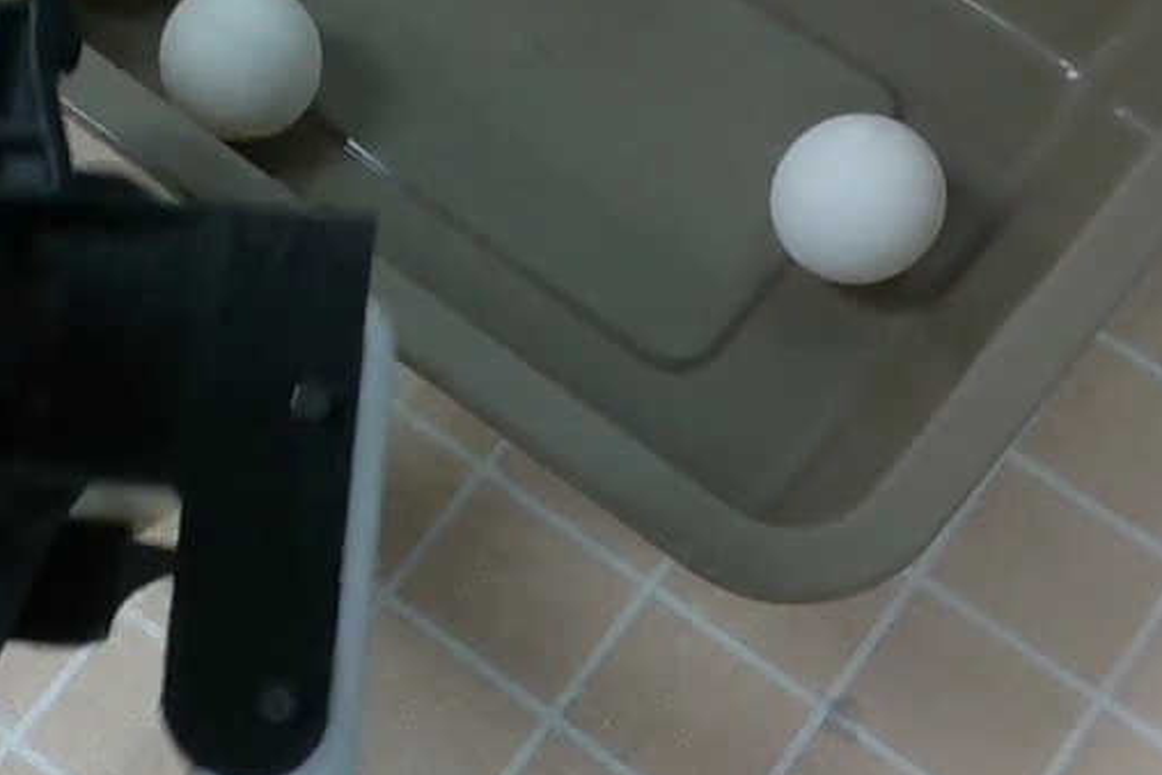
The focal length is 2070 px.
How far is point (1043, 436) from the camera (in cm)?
50.1
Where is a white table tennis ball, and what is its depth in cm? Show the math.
Pixel: (853, 193)
Edges: (771, 199), (945, 199)
Span in the image = 945 - 771 = 174 px
Actual span ≈ 4.0 cm
Depth = focal length * actual span / span in the image = 2070 * 4.0 / 174 = 47.6 cm
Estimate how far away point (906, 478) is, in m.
0.401
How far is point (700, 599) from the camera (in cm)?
48.7
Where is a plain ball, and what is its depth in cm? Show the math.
Pixel: (244, 40)
Edges: (177, 5), (308, 106)
Span in the image = sqrt((308 - 177)^2 + (106 - 5)^2) = 165 px
Actual span ≈ 4.0 cm
Depth = focal length * actual span / span in the image = 2070 * 4.0 / 165 = 50.2 cm
